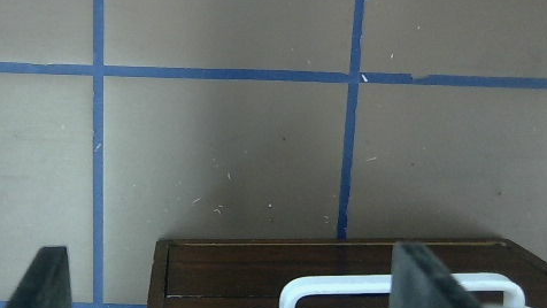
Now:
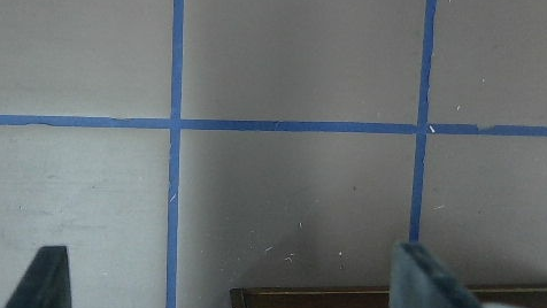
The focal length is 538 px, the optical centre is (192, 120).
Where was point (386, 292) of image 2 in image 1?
[314, 244]
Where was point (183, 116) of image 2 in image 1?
[106, 62]
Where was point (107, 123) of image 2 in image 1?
[27, 69]
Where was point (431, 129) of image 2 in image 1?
[364, 78]
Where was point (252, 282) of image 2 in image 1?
[179, 233]
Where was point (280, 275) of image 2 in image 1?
[208, 226]
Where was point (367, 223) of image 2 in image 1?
[296, 174]
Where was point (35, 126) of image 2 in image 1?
out of view
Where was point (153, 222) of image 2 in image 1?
[77, 172]
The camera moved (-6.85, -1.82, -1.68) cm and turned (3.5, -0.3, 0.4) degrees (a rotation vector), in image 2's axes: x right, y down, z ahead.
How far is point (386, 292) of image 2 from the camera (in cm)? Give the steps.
In image 1: (314, 244)
Lens distortion: small
Without the rotation = (314, 244) rotated by (-3.5, 0.3, -0.4) degrees = (320, 278)
Parallax in x = 320 - 386 = -66 px
Pixels from centre = 320 - 192 = 128 px
Depth = (focal length * move right - pixels from centre * move ahead) / parallax = (538 * (-6.85) - 128 * (-1.68)) / (-66) = (-3685.3 - (-215.04)) / (-66) = -3470.26 / (-66) = 52.6 cm
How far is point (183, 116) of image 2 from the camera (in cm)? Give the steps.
In image 1: (106, 62)
Lens distortion: small
Without the rotation = (106, 62) rotated by (-3.5, 0.3, -0.4) degrees = (109, 96)
Parallax in x = 109 - 183 = -74 px
Pixels from centre = 109 - 192 = -83 px
Depth = (focal length * move right - pixels from centre * move ahead) / parallax = (538 * (-6.85) - (-83) * (-1.68)) / (-74) = (-3685.3 - 139.44) / (-74) = -3824.74 / (-74) = 51.7 cm
